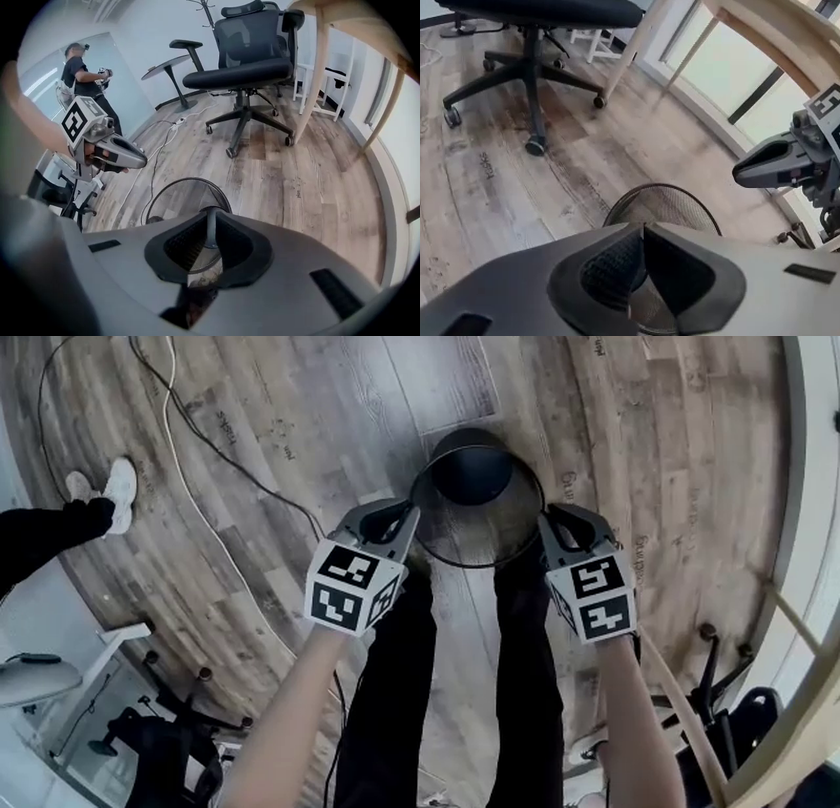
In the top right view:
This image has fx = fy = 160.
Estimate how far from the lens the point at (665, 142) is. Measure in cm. Approx. 81.0 centimetres
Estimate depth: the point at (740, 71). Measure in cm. Approx. 100.9 centimetres
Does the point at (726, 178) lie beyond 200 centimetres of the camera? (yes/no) No
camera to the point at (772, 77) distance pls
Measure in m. Approx. 0.845 metres
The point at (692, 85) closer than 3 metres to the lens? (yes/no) Yes
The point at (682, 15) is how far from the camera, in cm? Approx. 99.4 centimetres
